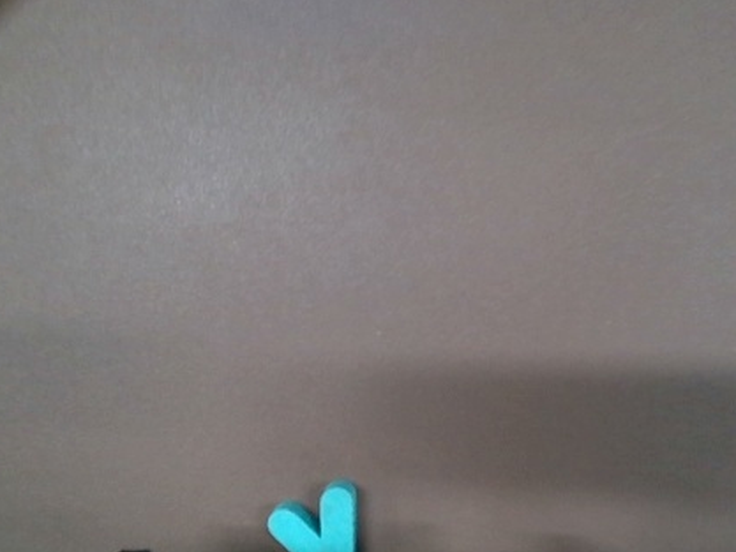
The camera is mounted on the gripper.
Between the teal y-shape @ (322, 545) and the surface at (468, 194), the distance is 3.8 inches.
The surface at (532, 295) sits 6.8 inches from the camera.
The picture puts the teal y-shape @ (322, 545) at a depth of 6.7 inches.
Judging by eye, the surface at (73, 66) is 7.5 inches from the camera.
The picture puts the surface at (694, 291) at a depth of 6.6 inches.
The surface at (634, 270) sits 6.7 inches from the camera.
